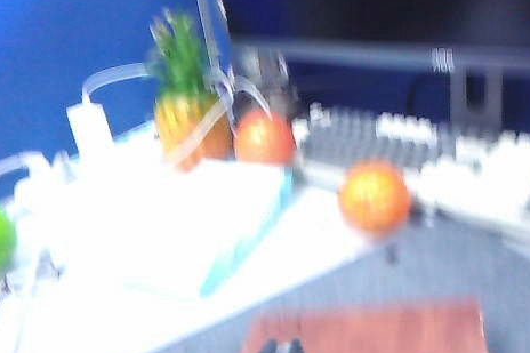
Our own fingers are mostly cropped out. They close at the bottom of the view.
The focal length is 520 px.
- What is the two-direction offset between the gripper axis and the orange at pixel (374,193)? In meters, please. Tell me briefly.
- Move 0.045 m to the right and 0.232 m down.
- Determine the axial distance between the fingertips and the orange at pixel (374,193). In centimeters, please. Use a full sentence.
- Only counting the approach direction, the orange at pixel (374,193) is forward of the fingertip plane by 36.0 cm.
